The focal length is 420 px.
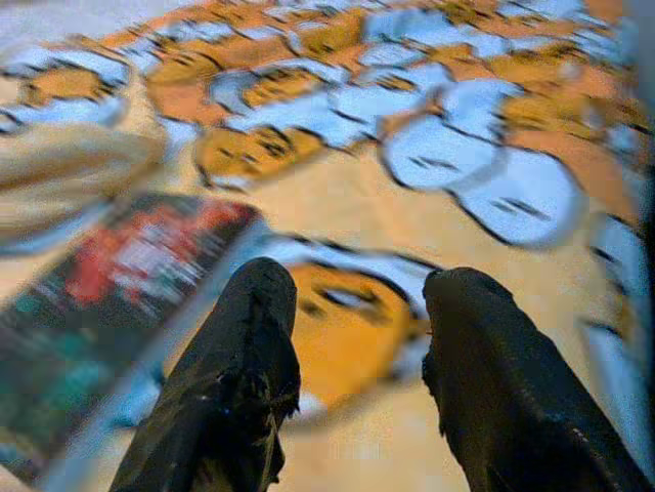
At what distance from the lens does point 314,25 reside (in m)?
0.83

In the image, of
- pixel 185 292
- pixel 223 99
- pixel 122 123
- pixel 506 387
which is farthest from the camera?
pixel 223 99

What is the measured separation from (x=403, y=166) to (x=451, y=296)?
1.028 ft

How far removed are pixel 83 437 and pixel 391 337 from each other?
0.558ft

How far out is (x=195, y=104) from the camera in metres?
0.55

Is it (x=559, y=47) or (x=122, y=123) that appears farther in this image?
(x=559, y=47)

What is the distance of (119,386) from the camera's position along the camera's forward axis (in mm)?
229

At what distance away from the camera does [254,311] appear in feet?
0.25

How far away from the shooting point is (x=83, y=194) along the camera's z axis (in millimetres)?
371

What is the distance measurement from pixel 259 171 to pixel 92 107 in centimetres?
24.2

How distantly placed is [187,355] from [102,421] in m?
0.19

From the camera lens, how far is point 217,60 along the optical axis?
64.4cm

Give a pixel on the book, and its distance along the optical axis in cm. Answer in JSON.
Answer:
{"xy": [102, 296], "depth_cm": 27.9}

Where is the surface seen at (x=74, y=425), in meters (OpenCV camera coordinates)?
(-0.128, 0.094, 0.214)

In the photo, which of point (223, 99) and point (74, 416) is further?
point (223, 99)

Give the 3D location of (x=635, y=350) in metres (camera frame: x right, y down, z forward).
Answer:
(0.213, 0.074, 0.283)

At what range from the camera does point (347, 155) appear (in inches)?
16.18

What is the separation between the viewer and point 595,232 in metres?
0.33
